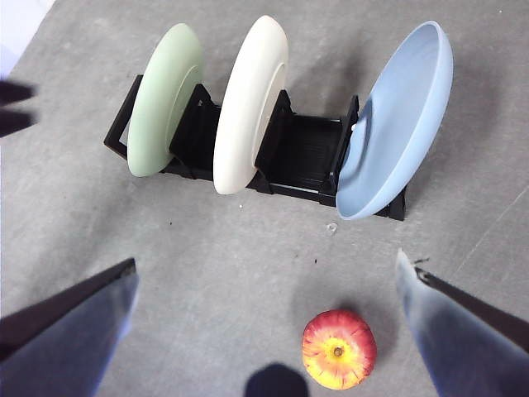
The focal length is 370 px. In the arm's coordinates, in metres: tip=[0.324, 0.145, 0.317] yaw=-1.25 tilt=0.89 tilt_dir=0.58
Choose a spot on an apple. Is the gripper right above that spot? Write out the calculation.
Apple: pixel (339, 346)
Going straight down, the gripper lands at: (348, 345)
Offset right in the picture ~ -0.009 m
Offset up in the picture ~ 0.000 m
Picture right, in the arm's axes = (cos(yaw), sin(yaw)) = (cos(-1.25), sin(-1.25)) = (0.315, -0.949)
Picture up, in the arm's axes = (-sin(yaw), cos(yaw)) = (0.949, 0.315)
Move = offset right * picture right + offset up * picture up = -0.009 * (0.315, -0.949) + 0.000 * (0.949, 0.315) = (-0.003, 0.009) m
Target = tip + move = (0.324, 0.145) + (-0.003, 0.009) = (0.321, 0.154) m
Length of the move = sqrt((-0.003)**2 + 0.009**2) = 0.009 m
Lined up (within 0.02 m)? 0.009 < 0.02, so yes
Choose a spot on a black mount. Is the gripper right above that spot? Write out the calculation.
Black mount: pixel (302, 152)
Going straight down, the gripper lands at: (348, 345)
Offset right in the picture ~ -0.042 m
Offset up in the picture ~ 0.242 m
Picture right, in the arm's axes = (cos(yaw), sin(yaw)) = (cos(-1.25), sin(-1.25)) = (0.315, -0.949)
Picture up, in the arm's axes = (-sin(yaw), cos(yaw)) = (0.949, 0.315)
Move = offset right * picture right + offset up * picture up = -0.042 * (0.315, -0.949) + 0.242 * (0.949, 0.315) = (0.216, 0.116) m
Target = tip + move = (0.324, 0.145) + (0.216, 0.116) = (0.540, 0.261) m
Length of the move = sqrt(0.216**2 + 0.116**2) = 0.245 m
Lined up (within 0.02 m)? 0.245 >= 0.02, so no
